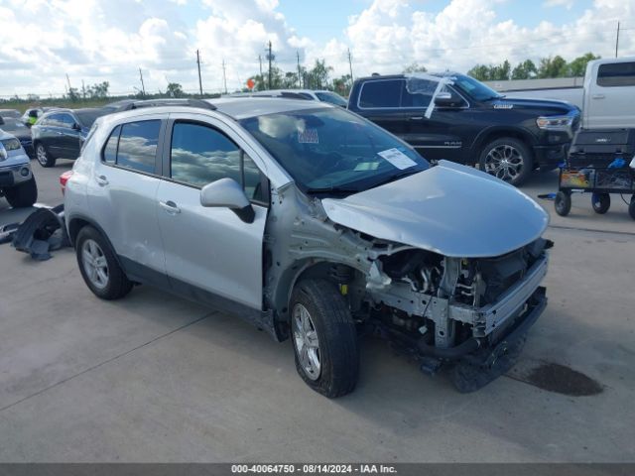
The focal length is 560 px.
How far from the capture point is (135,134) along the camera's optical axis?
480 centimetres

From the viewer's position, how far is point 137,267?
482 centimetres

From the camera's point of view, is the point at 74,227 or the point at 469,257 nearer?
the point at 469,257

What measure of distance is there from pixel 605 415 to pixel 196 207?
294 cm

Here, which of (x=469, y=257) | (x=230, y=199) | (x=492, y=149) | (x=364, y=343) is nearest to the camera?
(x=469, y=257)

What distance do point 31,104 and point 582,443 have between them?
6537cm

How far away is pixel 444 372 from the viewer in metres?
3.78

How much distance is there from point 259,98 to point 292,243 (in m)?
1.67

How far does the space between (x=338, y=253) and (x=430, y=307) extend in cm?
62

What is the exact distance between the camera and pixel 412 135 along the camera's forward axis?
10.5 metres

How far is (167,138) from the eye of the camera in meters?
4.43

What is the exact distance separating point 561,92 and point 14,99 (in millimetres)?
67005

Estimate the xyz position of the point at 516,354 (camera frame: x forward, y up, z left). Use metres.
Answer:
(3.81, -0.79, -1.35)

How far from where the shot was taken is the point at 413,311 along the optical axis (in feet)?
10.7

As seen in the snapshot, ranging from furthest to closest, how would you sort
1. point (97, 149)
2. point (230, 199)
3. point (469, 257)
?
point (97, 149) → point (230, 199) → point (469, 257)

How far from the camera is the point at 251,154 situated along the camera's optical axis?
3781 millimetres

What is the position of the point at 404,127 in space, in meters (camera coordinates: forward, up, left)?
(10.58, 2.08, -1.64)

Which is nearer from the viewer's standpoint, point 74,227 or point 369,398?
point 369,398

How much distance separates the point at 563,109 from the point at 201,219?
744 centimetres

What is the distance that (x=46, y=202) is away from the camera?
35.4ft

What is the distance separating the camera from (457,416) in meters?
3.35

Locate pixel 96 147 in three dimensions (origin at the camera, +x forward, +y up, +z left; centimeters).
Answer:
(517, 84, 203)

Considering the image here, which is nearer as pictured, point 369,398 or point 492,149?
point 369,398
